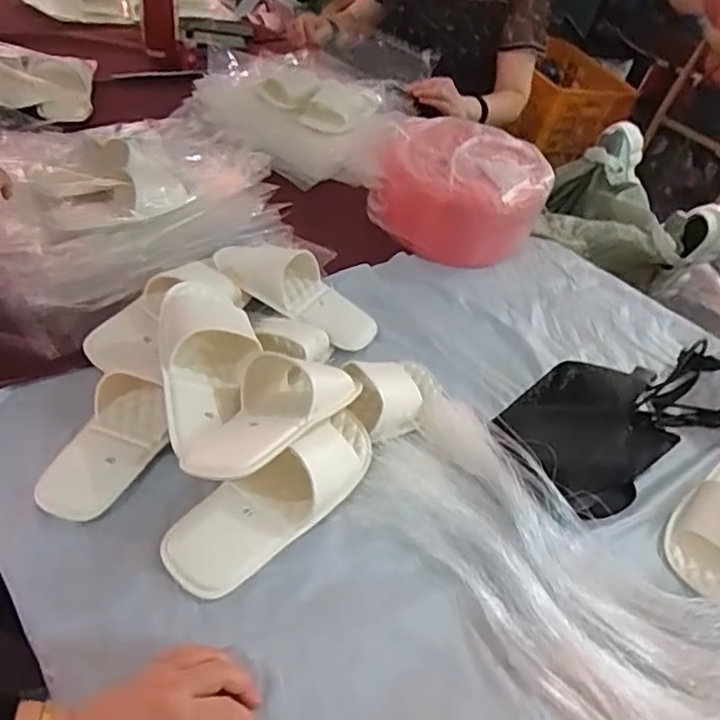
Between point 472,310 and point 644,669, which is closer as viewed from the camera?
point 644,669

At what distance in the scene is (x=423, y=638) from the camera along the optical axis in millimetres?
576

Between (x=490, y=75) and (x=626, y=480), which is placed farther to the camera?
(x=490, y=75)

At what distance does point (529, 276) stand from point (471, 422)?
16.22 inches

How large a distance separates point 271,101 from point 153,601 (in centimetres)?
100.4

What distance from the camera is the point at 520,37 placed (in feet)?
4.829

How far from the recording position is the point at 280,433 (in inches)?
23.08

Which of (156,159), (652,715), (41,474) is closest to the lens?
(652,715)

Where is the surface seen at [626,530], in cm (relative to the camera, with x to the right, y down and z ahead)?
(28.5, 18.2, 69.4)

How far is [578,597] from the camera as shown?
2.029ft

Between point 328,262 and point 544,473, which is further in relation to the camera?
point 328,262

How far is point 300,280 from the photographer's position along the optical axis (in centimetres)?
87.1

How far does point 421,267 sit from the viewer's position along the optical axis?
1.024 meters

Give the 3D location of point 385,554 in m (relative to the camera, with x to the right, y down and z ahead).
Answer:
(0.024, 0.189, 0.624)

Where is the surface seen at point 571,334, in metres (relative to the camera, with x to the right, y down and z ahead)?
(0.313, -0.038, 0.956)

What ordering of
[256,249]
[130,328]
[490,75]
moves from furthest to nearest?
1. [490,75]
2. [256,249]
3. [130,328]

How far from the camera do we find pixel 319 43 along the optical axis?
1469 mm

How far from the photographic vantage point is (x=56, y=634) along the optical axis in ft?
1.745

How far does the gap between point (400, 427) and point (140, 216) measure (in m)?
0.487

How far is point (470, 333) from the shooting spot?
2.959 feet

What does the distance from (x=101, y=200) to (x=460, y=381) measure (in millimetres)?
566

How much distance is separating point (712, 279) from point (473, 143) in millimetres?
833

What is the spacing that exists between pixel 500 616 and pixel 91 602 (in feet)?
1.212
